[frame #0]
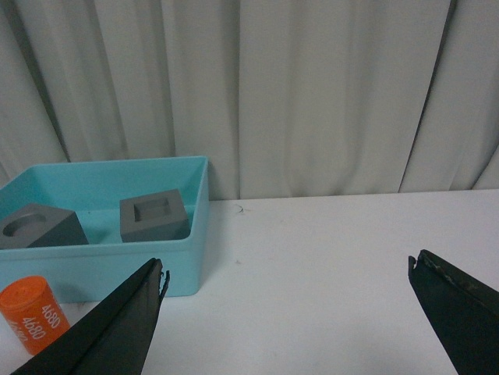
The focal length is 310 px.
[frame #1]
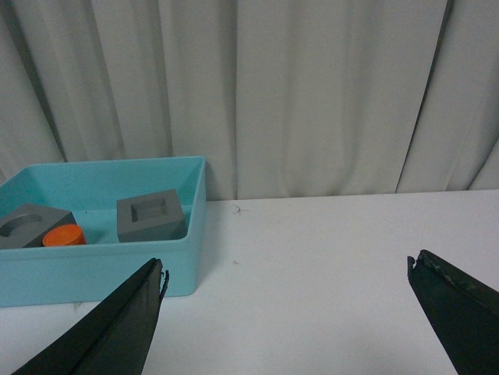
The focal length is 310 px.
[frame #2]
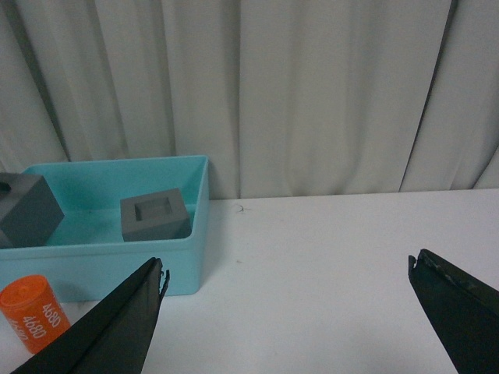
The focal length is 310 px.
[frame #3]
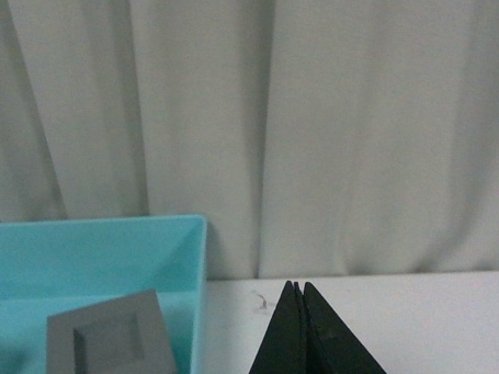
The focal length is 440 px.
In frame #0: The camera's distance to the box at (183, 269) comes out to 38.7 centimetres.
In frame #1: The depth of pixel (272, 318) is 38.6 centimetres.
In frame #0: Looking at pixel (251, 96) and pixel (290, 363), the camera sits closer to pixel (290, 363).
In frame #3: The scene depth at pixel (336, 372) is 7.0 centimetres.
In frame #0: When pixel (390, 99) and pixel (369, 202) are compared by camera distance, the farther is pixel (369, 202).
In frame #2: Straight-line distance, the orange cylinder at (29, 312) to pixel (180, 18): 40.5 centimetres.
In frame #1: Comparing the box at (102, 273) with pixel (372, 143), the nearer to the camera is the box at (102, 273).
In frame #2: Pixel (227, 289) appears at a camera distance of 42.4 centimetres.
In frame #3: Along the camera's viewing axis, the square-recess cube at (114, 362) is 32.3 centimetres out.
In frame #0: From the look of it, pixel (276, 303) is 40.6 centimetres from the camera.
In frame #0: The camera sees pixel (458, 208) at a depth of 57.4 centimetres.
